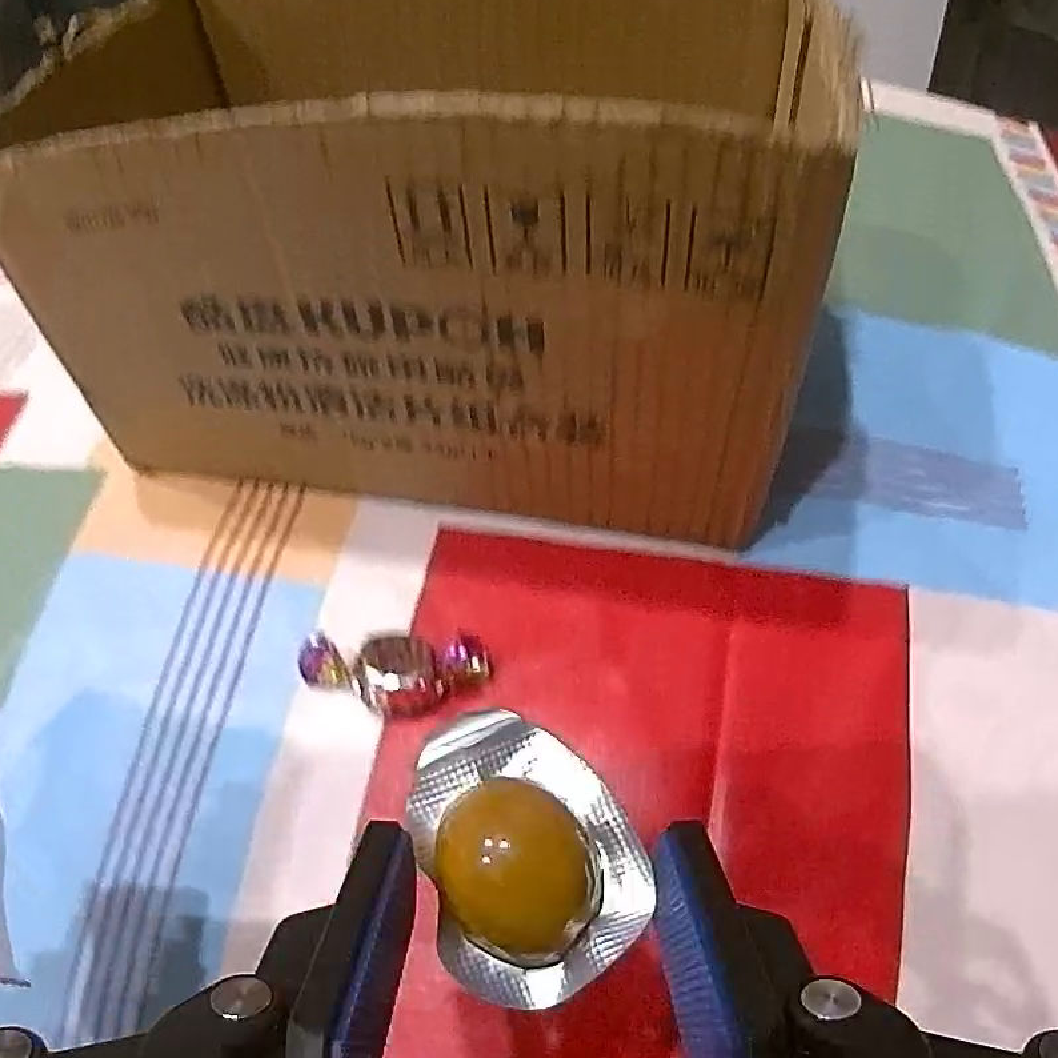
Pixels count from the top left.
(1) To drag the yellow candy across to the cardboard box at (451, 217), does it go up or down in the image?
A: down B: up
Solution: B
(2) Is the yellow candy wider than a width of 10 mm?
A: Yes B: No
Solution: A
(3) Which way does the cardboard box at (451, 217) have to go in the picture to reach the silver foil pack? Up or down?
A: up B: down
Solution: B
